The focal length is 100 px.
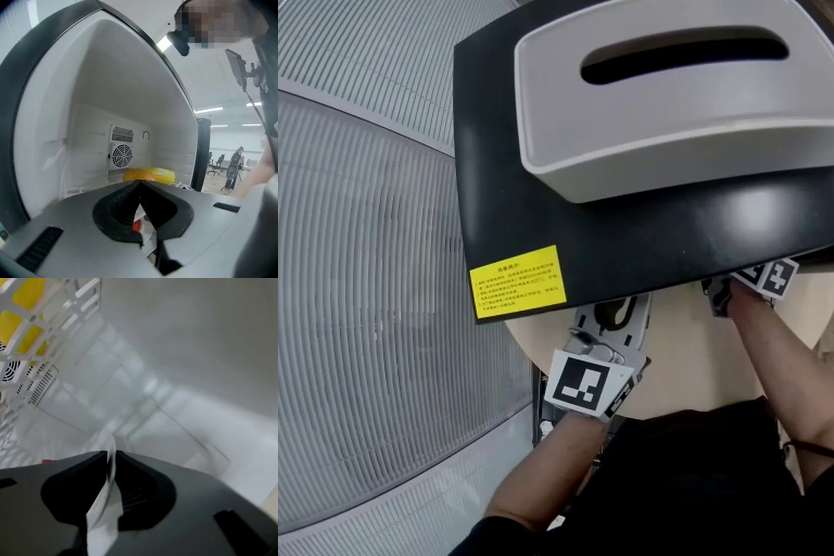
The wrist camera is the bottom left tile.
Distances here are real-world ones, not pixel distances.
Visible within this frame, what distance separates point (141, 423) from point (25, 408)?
238mm

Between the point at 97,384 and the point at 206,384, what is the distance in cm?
15.4

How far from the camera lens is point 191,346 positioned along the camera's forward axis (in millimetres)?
84

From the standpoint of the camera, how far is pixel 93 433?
0.196 m

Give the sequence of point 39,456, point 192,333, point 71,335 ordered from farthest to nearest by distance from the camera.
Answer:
point 39,456 → point 71,335 → point 192,333

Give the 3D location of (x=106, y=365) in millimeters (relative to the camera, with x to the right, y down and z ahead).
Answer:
(-50, -84, 151)

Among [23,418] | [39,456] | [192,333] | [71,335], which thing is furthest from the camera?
[39,456]

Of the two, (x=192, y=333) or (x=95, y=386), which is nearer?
(x=192, y=333)

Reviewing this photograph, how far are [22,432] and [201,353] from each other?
0.348 m

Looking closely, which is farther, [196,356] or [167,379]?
[167,379]

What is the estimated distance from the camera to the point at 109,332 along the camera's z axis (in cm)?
12.7

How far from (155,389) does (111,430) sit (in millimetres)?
117

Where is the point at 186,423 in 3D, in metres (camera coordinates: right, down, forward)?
(0.061, 0.009, 0.134)

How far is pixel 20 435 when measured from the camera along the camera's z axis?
0.149 m

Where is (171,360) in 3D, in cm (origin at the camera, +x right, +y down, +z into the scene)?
(4.4, -7.0, 12.2)

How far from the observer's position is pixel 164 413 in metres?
0.164

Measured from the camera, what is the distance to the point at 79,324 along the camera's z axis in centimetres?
10.2

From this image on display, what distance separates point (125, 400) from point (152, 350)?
0.320 feet

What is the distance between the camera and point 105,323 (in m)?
0.117

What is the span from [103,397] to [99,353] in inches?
3.00

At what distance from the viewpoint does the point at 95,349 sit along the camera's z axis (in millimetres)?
133

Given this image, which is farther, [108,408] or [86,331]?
[108,408]

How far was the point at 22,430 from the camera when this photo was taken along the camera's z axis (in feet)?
0.486
